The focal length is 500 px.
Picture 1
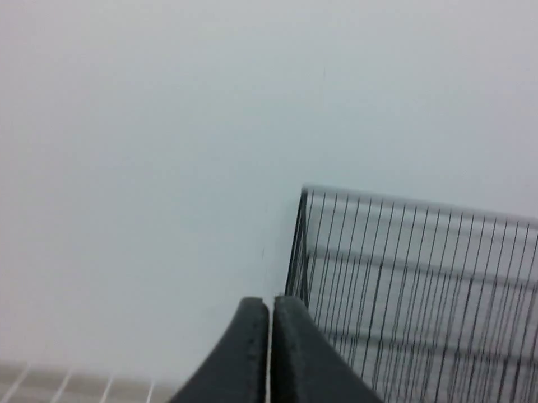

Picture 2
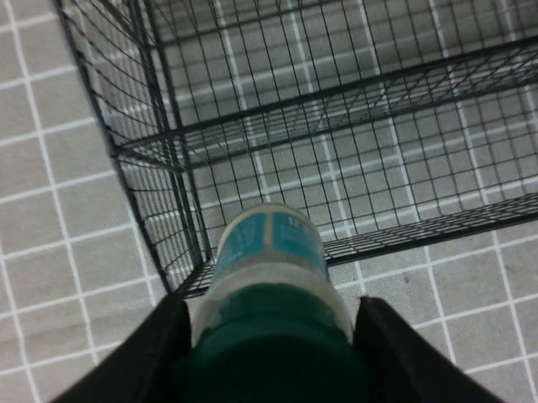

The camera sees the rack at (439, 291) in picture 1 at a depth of 0.617 meters.
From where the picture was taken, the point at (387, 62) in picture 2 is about 0.371 meters away.
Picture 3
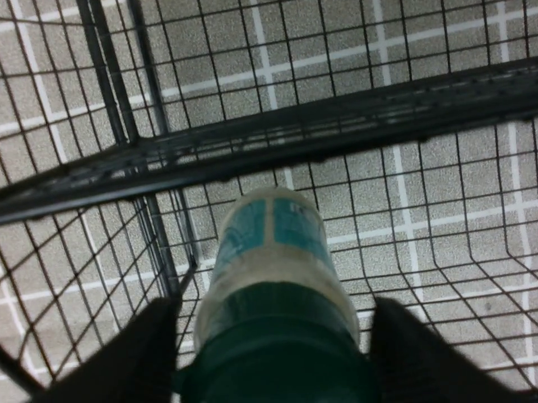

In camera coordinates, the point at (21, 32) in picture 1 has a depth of 0.521 meters.
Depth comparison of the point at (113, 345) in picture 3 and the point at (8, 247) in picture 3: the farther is the point at (8, 247) in picture 3.
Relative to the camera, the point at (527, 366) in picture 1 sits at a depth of 0.637 meters.
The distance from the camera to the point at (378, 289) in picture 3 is 0.256 meters.
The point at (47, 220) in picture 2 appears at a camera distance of 0.371 meters.
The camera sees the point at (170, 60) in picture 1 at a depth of 0.538 meters.
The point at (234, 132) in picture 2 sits 0.366 meters from the camera.
